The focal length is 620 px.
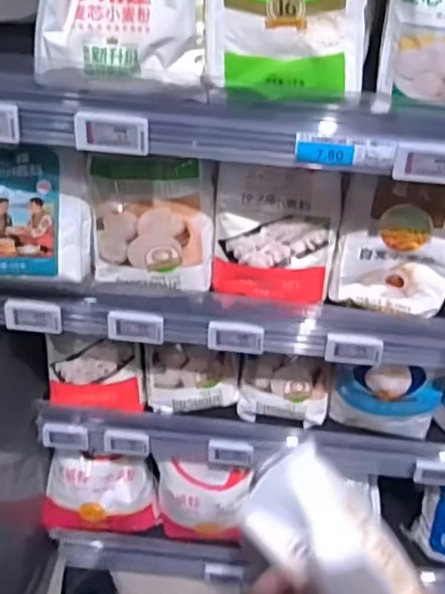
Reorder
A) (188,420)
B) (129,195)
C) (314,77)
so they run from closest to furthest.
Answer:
(314,77) < (129,195) < (188,420)

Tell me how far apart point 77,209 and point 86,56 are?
0.22 metres

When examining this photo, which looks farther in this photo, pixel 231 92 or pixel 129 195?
pixel 129 195

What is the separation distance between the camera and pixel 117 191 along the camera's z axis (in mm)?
715

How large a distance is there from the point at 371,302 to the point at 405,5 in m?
0.38

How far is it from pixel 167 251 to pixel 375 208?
0.818ft

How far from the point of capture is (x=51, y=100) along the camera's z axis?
59.6cm

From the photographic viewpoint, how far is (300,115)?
1.879 ft

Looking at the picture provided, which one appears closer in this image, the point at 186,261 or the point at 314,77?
the point at 314,77

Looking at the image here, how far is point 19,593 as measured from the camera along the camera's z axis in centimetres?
128.0

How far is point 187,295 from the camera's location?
790 millimetres

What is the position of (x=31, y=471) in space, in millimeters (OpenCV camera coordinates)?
(-325, 286, 1196)

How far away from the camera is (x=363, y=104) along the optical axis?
560 millimetres

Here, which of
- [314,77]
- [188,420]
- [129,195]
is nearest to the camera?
[314,77]

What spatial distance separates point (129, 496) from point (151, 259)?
581 mm

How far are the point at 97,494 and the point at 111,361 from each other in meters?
0.31

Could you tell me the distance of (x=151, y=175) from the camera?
69.1cm

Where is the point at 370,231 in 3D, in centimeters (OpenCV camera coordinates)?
(17.3, -7.8, 70.8)

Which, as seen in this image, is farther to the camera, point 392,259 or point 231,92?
point 392,259

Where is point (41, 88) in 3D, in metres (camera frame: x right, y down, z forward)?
(-0.176, -0.203, 0.588)

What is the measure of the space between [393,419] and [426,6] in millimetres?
638

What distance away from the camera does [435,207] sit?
0.69 meters

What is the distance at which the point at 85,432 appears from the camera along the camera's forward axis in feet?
3.41
